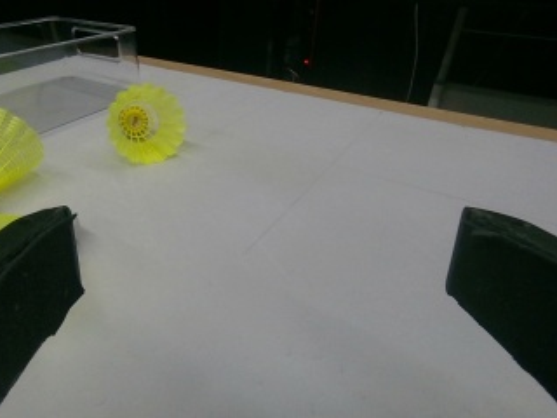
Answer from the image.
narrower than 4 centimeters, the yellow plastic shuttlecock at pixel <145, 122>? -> No.
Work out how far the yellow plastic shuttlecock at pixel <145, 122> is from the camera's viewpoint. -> 33 centimeters.
